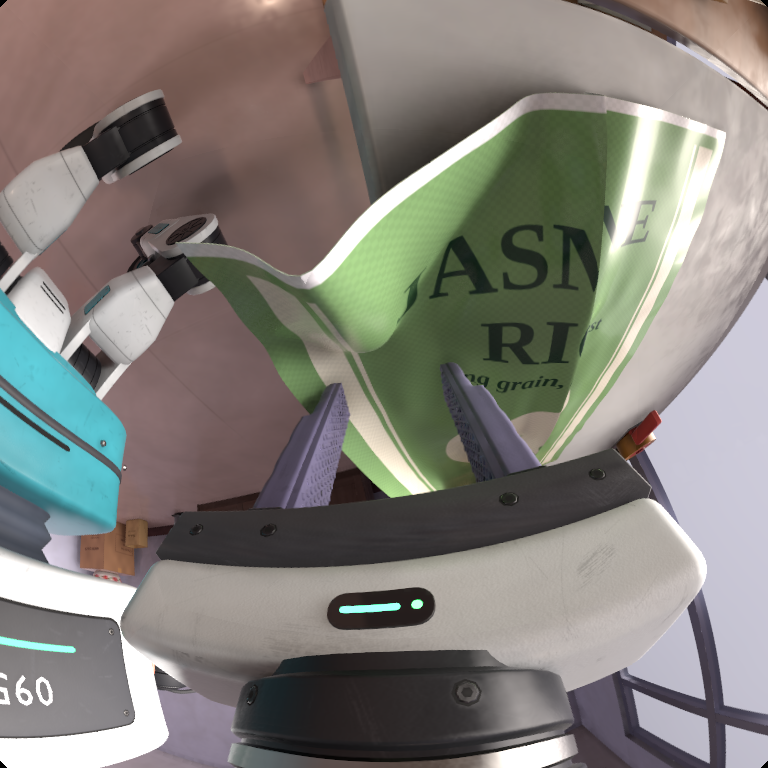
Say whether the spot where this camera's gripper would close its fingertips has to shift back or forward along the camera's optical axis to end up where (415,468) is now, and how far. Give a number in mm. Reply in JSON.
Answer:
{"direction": "forward", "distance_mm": 155}

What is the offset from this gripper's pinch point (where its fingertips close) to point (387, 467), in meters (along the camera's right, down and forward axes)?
(-0.003, 0.077, 0.100)

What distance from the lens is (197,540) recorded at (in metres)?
0.07

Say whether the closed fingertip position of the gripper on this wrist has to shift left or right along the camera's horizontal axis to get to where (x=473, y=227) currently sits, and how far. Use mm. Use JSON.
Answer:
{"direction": "right", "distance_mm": 37}

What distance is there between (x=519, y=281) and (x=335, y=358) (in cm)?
11.6

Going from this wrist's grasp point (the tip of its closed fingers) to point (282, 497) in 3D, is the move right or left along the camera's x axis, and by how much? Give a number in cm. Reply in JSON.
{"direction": "left", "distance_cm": 4.0}

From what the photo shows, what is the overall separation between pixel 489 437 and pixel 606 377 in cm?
32.5

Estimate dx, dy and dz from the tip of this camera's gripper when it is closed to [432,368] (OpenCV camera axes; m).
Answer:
(0.028, -0.015, 0.021)

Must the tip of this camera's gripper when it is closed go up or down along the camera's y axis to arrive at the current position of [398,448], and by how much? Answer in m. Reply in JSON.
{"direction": "down", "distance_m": 0.059}

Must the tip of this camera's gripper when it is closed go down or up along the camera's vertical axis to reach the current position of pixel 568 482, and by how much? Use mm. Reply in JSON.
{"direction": "down", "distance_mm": 19}

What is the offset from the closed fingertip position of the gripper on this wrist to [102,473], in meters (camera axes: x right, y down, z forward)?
(-0.266, 0.078, 0.003)

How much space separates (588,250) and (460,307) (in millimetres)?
78

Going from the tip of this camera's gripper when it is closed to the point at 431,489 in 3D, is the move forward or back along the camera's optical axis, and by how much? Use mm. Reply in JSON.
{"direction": "forward", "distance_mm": 214}

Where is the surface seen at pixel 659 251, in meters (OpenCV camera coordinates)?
(0.222, -0.107, 0.179)

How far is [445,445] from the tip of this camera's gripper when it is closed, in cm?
16.1

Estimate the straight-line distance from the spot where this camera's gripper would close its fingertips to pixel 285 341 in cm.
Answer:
7.8

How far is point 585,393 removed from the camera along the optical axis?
350 mm

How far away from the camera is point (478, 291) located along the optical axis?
0.17 m

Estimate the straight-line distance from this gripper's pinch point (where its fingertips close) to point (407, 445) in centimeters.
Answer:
13.0

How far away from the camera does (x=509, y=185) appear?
12.0 cm
